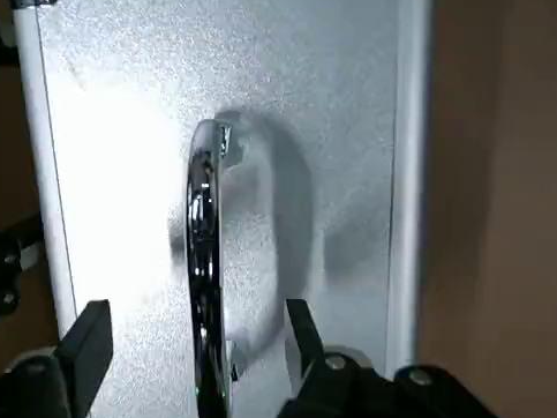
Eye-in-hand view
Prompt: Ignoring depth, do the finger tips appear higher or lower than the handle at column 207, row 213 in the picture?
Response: lower

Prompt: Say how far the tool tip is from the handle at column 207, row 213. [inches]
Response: about 1.6 inches

